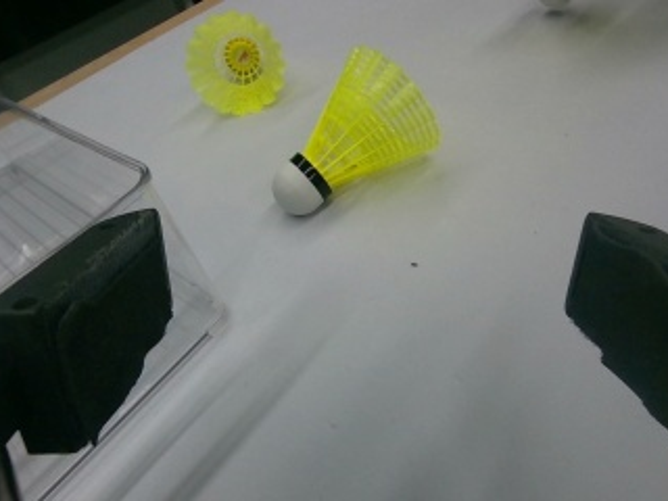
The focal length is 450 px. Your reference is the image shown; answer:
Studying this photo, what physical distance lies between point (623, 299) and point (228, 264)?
17.4cm

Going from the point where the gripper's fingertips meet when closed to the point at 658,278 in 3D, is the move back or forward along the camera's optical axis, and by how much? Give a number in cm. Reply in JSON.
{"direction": "back", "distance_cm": 4.1}

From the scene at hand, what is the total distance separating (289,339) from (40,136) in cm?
14.6

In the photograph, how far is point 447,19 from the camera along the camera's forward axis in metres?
0.35

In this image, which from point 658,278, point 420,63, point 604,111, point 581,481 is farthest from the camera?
point 420,63

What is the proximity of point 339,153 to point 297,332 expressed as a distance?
0.09m

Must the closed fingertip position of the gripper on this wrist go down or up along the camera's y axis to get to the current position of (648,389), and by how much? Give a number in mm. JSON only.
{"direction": "down", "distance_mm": 17}

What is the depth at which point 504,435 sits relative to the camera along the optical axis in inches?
5.63

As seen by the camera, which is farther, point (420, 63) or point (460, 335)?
point (420, 63)

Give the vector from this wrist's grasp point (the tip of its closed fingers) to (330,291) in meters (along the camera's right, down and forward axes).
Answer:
(-0.012, 0.011, 0.084)

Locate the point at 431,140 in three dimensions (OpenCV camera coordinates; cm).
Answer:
(4.9, -5.5, 22.6)

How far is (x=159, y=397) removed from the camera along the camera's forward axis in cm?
17.7

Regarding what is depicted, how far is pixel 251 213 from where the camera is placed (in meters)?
0.24

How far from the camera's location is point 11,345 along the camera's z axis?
0.06 m

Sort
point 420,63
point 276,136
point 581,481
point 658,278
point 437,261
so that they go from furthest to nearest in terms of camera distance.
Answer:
point 420,63, point 276,136, point 437,261, point 581,481, point 658,278

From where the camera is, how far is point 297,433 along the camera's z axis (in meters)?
0.16

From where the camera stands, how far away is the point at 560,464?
13.4cm

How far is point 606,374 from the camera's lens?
0.490 ft

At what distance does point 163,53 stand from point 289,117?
208 mm

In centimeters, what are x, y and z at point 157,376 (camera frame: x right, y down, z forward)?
(-7.1, 5.1, 18.1)

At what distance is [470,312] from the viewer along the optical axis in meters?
0.18

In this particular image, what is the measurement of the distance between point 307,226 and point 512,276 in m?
0.10

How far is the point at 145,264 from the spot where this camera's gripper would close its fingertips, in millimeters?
54

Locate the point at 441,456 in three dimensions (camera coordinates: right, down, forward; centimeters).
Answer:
(3.4, 6.5, 14.3)

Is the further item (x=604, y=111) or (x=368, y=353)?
(x=604, y=111)

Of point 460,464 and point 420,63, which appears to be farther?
point 420,63

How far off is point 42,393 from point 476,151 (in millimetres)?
225
